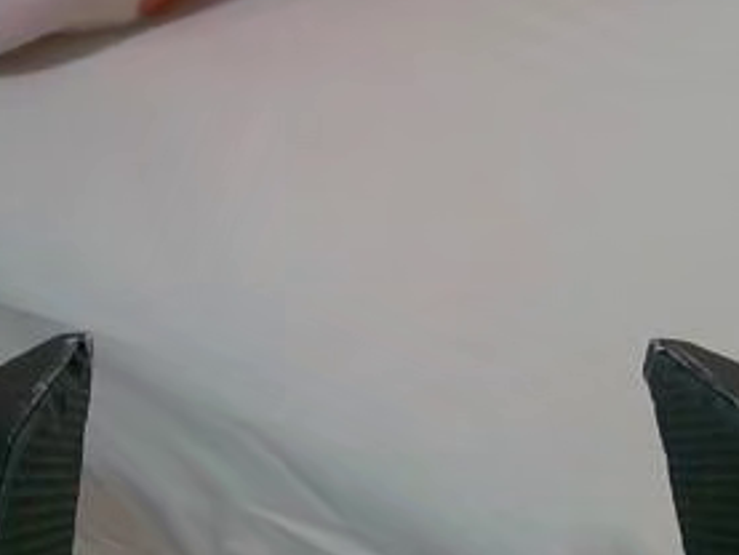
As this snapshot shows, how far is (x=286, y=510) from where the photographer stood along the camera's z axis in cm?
25.4

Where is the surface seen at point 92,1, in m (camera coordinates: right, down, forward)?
(-0.083, -0.082, 0.315)

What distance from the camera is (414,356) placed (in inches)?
10.09

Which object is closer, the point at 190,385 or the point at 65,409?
the point at 65,409

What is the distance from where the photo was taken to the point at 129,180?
0.30 meters

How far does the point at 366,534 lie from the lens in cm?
24.4

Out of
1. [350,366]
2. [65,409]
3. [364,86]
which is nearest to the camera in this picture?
[65,409]

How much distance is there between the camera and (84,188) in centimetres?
30.6

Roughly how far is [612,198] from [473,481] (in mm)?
81

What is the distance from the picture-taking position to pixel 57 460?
0.10 metres

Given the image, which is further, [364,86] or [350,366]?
[364,86]

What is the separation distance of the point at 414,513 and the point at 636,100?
126 mm

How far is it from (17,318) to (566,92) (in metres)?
0.16

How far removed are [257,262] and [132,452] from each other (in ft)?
0.19

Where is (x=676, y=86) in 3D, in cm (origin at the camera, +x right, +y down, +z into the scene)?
(8.0, -5.0, 29.2)

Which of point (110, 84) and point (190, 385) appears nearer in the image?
point (190, 385)

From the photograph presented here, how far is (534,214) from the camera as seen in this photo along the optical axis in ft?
0.90

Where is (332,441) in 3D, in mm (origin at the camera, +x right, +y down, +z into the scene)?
(-9, 37, 251)

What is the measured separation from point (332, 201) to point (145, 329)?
59mm

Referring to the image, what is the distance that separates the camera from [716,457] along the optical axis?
0.10 m

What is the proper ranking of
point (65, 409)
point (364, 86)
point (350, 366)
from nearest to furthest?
point (65, 409), point (350, 366), point (364, 86)

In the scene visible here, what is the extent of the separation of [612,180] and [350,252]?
68 millimetres

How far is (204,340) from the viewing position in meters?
0.27
